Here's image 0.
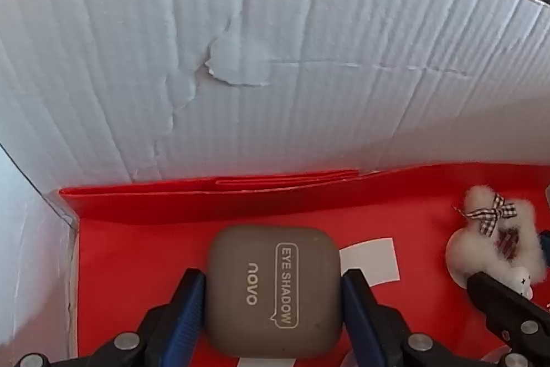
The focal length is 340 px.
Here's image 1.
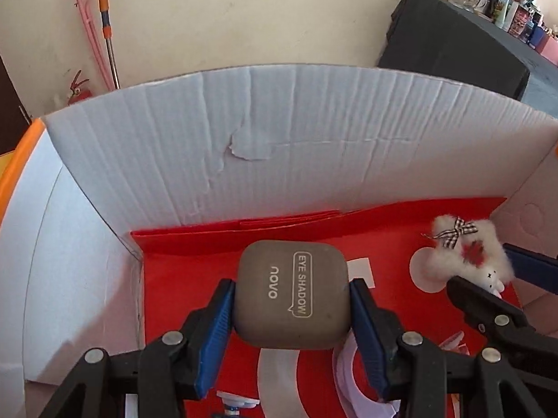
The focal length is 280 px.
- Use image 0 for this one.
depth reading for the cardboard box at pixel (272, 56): 8 centimetres
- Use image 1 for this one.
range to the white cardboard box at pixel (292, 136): 11 centimetres
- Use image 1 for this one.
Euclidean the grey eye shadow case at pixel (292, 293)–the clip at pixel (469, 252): 11 centimetres
